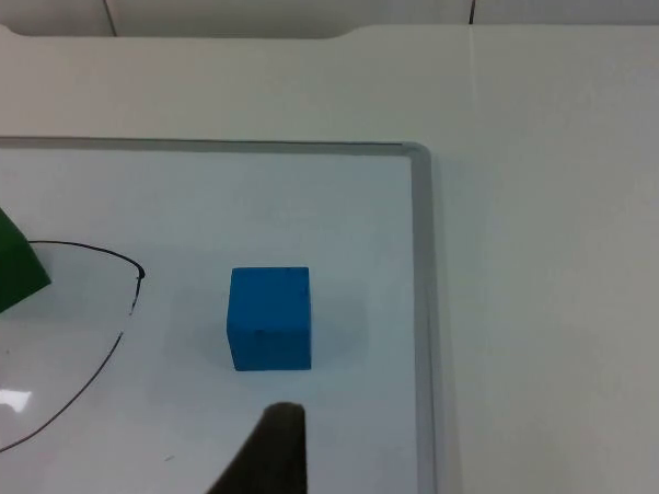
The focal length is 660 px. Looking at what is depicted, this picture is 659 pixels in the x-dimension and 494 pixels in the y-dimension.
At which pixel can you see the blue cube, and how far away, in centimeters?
(270, 318), 39.2 centimeters

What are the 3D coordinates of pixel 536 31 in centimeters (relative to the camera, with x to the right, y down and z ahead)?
(20.3, -21.1, 66.5)

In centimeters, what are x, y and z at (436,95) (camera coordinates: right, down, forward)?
(9.6, -13.6, 60.8)

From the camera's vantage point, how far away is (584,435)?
391 millimetres

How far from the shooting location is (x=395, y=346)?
436 millimetres

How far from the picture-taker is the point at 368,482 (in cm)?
37.8

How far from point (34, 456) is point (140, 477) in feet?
0.227

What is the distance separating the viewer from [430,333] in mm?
443

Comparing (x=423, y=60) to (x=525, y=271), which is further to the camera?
(x=423, y=60)

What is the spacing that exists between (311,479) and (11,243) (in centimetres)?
25.1

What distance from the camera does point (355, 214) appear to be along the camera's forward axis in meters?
0.517

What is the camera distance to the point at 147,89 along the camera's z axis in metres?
0.641

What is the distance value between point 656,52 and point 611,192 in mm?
200

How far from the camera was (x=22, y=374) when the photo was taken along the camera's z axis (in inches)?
17.35

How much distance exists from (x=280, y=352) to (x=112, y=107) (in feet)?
1.100

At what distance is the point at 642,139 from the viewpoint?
55.6 centimetres

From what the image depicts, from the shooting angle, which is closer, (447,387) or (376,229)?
(447,387)

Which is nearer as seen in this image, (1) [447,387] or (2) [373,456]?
(2) [373,456]
